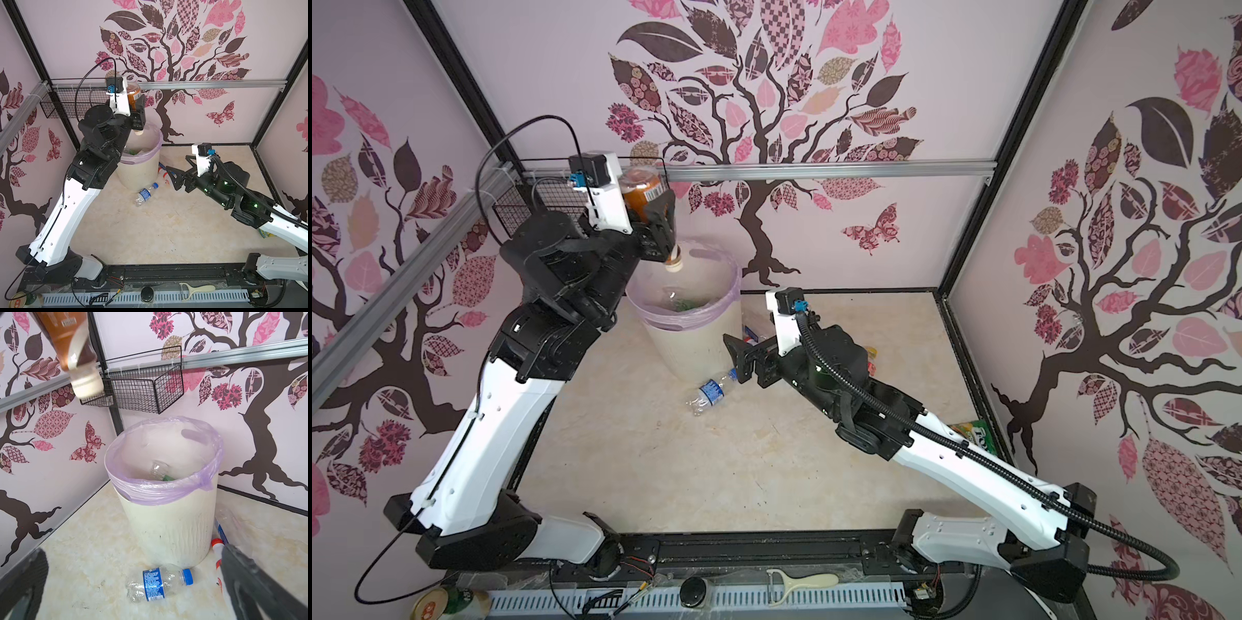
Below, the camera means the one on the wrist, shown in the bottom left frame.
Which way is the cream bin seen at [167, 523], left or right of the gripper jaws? right
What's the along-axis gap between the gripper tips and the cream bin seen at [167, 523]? 19.8 centimeters
